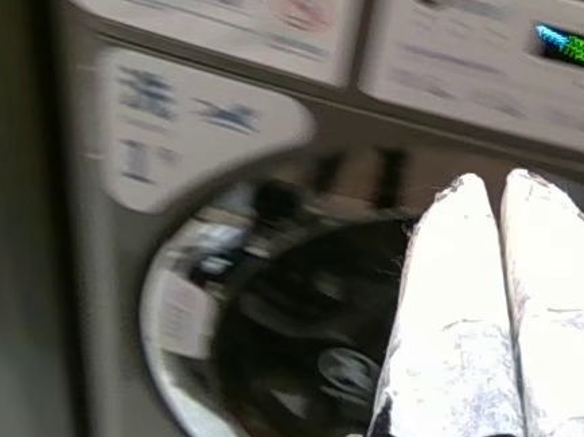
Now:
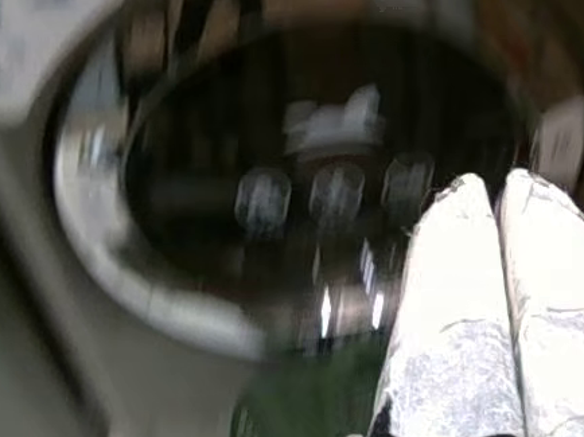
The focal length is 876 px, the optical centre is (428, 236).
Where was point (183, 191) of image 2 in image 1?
[270, 317]
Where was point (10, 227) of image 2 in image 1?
[89, 296]
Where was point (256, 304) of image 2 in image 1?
out of view
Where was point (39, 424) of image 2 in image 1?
out of view
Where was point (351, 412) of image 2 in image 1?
out of view
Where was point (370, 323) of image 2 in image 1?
out of view
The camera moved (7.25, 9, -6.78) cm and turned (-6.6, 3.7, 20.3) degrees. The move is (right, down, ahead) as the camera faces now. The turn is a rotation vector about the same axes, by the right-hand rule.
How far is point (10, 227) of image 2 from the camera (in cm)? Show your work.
In image 1: (89, 296)
Lens distortion: small
Without the rotation = (89, 296) rotated by (6.6, -3.7, -20.3) degrees = (52, 323)
Shift in y = 323 - 227 = 96 px
Pixels from centre = 323 - 236 = 87 px
Depth = (focal length × move down - pixels from centre × move ahead) / shift = (876 × 9 - 87 × (-6.78)) / 96 = (7884 - (-589.86)) / 96 = 8473.86 / 96 = 88.3 cm
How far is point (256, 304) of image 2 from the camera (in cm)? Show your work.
In image 1: out of view, so can't triangulate
Depth ≈ 98.6 cm
